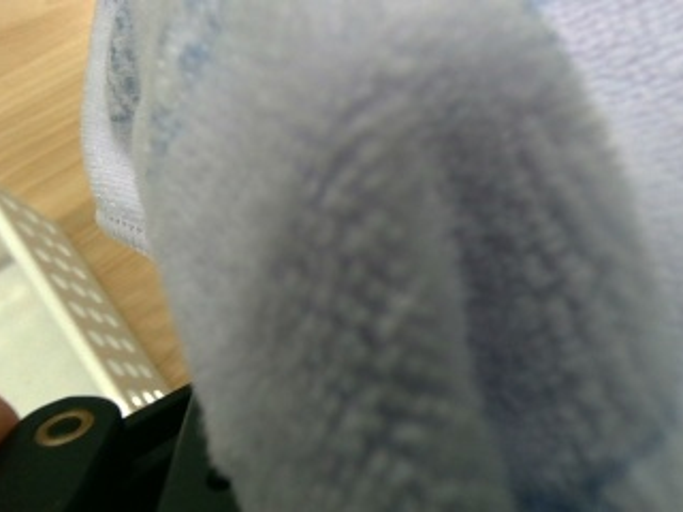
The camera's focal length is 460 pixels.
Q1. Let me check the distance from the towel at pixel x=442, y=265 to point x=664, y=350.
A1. 0.023 metres.

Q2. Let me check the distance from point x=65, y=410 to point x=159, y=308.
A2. 0.182 metres.

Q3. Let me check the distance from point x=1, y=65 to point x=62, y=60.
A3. 0.036 metres.

